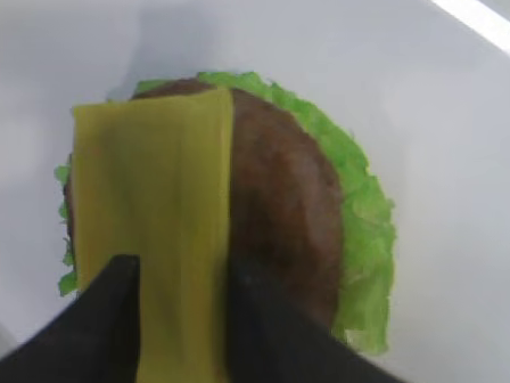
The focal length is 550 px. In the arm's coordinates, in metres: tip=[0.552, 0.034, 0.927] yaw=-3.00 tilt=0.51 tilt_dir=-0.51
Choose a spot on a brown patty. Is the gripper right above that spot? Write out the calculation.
Brown patty: pixel (284, 211)
Where the gripper would land: (195, 288)
Error right in the image ≈ 0.013 m
Error up in the image ≈ 0.015 m
Image right, in the arm's axes = (cos(yaw), sin(yaw)) = (cos(-3.00), sin(-3.00)) = (-0.990, -0.141)
Image up, in the arm's axes = (-sin(yaw), cos(yaw)) = (0.141, -0.990)
Move = error right × image right + error up × image up = 0.013 × (-0.990, -0.141) + 0.015 × (0.141, -0.990) = (-0.011, -0.017) m
Target = tip + move = (0.552, 0.034) + (-0.011, -0.017) = (0.541, 0.017) m
Length of the move = √((-0.011)² + (-0.017)²) = 0.02025 m
Lined up (within 0.02 m)? 0.02025 ≥ 0.02, so no
